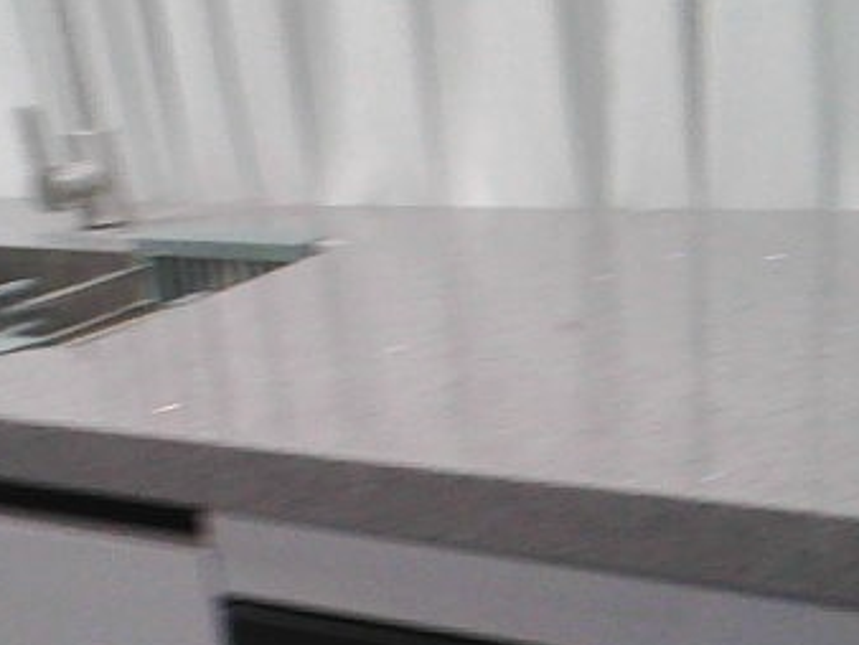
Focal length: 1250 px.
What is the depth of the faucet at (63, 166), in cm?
136.9
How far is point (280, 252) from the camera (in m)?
1.157
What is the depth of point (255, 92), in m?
1.309
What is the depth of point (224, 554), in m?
0.681
